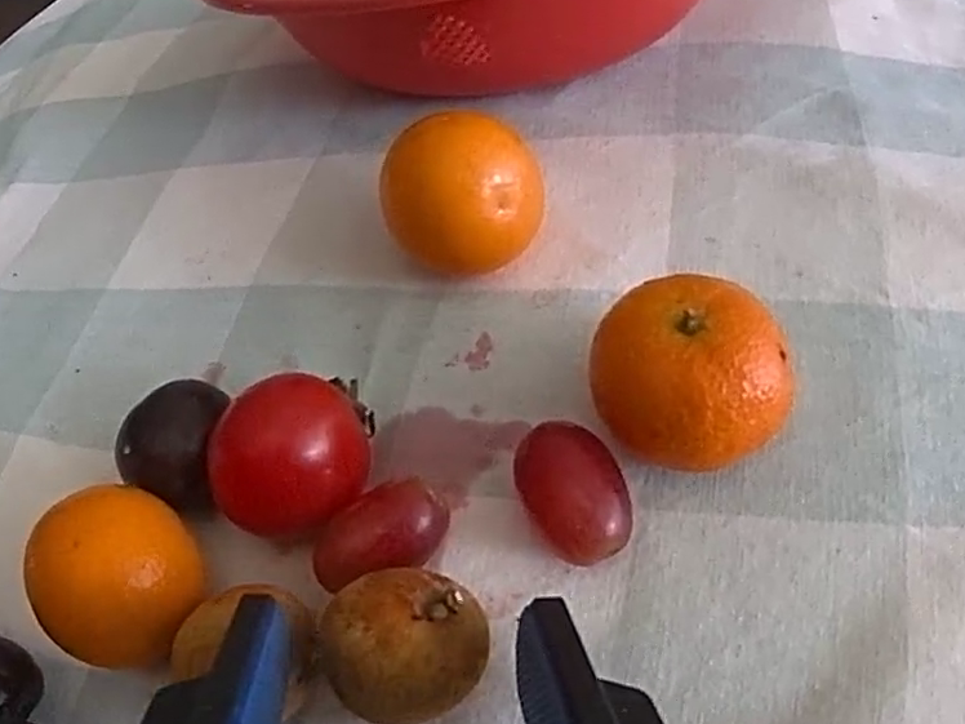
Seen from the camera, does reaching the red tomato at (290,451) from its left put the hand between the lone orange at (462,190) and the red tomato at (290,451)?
no
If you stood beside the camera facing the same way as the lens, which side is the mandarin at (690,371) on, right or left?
right
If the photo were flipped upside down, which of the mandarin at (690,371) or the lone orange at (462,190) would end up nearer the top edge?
the mandarin
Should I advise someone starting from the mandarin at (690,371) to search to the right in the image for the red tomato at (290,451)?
no
